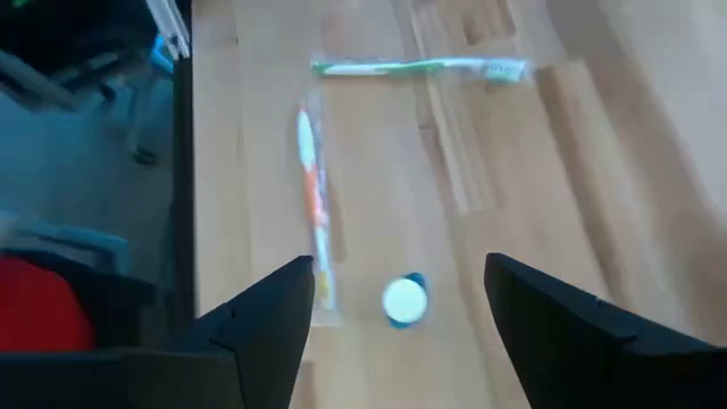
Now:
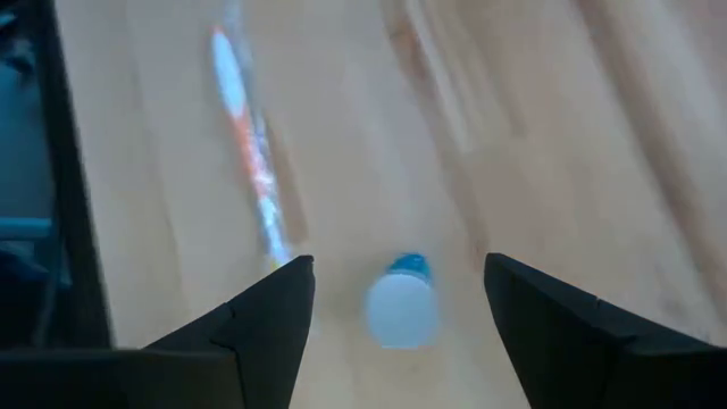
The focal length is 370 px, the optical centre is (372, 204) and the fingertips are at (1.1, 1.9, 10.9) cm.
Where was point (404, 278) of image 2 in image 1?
[410, 283]
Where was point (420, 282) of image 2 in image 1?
[421, 289]
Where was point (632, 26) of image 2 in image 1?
[586, 143]
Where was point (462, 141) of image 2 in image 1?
[461, 207]
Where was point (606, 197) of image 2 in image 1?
[556, 256]
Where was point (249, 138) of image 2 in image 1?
[315, 185]
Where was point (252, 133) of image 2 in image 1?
[317, 182]
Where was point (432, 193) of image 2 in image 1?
[436, 239]
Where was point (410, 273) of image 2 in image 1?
[414, 282]
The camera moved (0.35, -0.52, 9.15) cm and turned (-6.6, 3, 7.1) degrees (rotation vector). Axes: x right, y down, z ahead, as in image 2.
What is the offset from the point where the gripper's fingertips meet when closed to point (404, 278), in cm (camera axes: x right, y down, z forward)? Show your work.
Match in image 1: (410, 283)
Lens distortion: small
Without the rotation = (410, 283) rotated by (6.6, -3, -7.1) degrees = (397, 235)
Disparity in y = 235 - 278 = -43 px
Pixels from centre = 235 - 204 = 31 px
Depth = (focal length * move down - pixels from centre * move ahead) / disparity = (370 * (-0.52) - 31 * 9.15) / (-43) = (-192.4 - 283.65) / (-43) = -476.05 / (-43) = 11.1 cm
Right of the camera = (x - centre x) * depth / focal length = (404 - 372) * 11.1 / 370 = 1.0 cm
Down from the camera = (y - centre y) * depth / focal length = (278 - 204) * 11.1 / 370 = 2.2 cm
Offset = (right, down, depth) - fingertips = (1.0, 2.2, 11.1) - (1.1, 1.9, 10.9) = (-0.1, 0.3, 0.2) cm
Would closing now pinch that exact spot? yes
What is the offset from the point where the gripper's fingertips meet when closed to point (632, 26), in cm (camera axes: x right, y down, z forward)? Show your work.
Match in image 1: (586, 143)
Lens distortion: small
Without the rotation = (586, 143) rotated by (6.6, -3, -7.1) degrees = (555, 75)
Disparity in x = 555 - 632 = -77 px
Pixels from centre = 555 - 372 = 183 px
Depth = (focal length * move right - pixels from centre * move ahead) / disparity = (370 * 0.35 - 183 * 9.15) / (-77) = (129.5 - 1674.45) / (-77) = -1544.95 / (-77) = 20.1 cm
Right of the camera ≈ 14.3 cm
Down from the camera ≈ -9.8 cm
Offset = (right, down, depth) - fingertips = (14.3, -9.8, 20.1) - (1.1, 1.9, 10.9) = (13.2, -11.7, 9.2) cm
Would closing now pinch that exact spot? no
